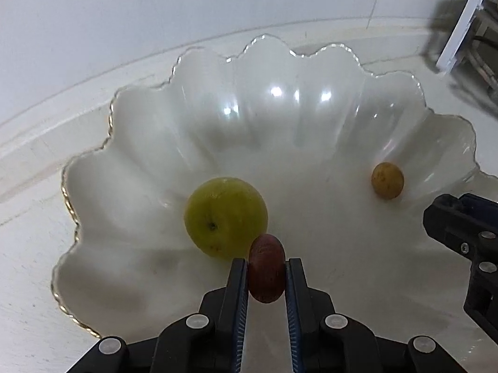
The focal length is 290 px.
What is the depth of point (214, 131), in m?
0.215
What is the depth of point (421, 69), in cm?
35.0
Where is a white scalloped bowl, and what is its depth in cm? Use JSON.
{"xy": [288, 123], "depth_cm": 23.3}
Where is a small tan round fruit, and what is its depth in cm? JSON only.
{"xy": [387, 180], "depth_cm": 20.3}
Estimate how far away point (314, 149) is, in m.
0.233
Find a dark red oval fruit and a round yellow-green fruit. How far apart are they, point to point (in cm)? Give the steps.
Dark red oval fruit: at (265, 276), depth ≈ 11.6 cm
Round yellow-green fruit: at (226, 212), depth ≈ 15.2 cm
Gap across the image ≈ 3.2 cm
Depth gap = 15.2 − 11.6 = 3.6 cm
Straight-line distance = √(gap across the image² + depth gap²) = √(3.2² + 3.6²) = 4.8 cm
